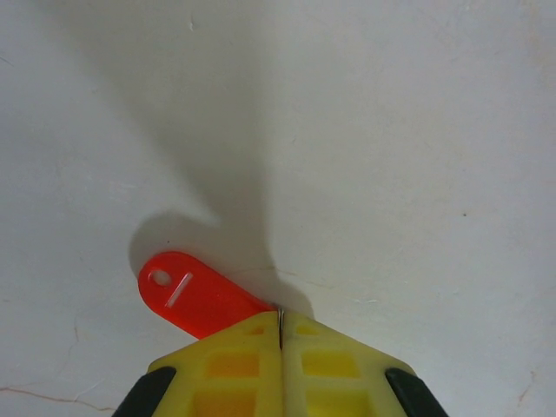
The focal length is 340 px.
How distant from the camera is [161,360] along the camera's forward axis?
6.7cm

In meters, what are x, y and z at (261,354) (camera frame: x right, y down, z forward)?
(-0.003, 0.030, 0.070)

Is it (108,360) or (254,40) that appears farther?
(108,360)

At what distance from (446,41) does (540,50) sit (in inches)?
0.87

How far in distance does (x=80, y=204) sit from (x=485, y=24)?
108mm

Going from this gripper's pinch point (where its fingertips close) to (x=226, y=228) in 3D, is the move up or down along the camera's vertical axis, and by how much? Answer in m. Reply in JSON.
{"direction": "up", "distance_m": 0.028}

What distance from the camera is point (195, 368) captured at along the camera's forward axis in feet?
0.208

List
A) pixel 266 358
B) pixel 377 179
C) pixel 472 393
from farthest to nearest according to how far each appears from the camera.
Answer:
pixel 472 393 → pixel 377 179 → pixel 266 358

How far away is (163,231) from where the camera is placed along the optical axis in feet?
0.303

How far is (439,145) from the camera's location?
85 mm

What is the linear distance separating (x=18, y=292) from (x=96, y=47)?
0.074 metres

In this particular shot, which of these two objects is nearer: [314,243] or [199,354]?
[199,354]

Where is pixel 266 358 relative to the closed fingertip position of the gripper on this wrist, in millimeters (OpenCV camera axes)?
(-3, -4, -26)

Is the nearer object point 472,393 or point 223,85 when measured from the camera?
point 223,85

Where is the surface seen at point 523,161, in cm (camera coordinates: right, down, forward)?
(6.3, -1.2, 8.7)

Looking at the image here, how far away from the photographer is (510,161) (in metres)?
0.087

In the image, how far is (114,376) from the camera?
0.110 m

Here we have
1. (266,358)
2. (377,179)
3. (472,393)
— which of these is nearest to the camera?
(266,358)

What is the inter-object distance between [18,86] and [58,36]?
0.016 m

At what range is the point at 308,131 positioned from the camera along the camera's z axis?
0.274 ft

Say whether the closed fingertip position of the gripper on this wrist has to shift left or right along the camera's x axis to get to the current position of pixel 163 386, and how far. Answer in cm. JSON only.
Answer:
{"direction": "left", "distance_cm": 2.1}

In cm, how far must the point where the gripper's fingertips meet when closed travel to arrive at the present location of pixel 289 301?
0.9

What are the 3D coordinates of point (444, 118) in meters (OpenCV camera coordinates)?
(0.041, -0.022, 0.083)

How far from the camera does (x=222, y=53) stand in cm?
7.7

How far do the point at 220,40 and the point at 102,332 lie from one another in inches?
3.55

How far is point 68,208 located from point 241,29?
0.064m

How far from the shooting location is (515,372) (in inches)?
4.36
